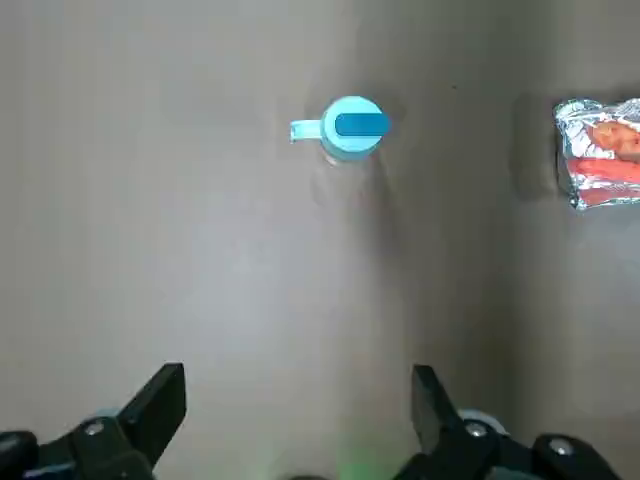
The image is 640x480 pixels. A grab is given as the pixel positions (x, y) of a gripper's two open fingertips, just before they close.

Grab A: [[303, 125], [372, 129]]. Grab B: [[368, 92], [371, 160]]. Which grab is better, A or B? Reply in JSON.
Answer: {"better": "B", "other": "finger_hits_object"}

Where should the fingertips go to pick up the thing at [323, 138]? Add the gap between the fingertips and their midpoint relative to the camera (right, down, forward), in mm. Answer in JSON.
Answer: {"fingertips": [[337, 91], [338, 162]], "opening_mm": 73, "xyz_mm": [17, -126, 413]}

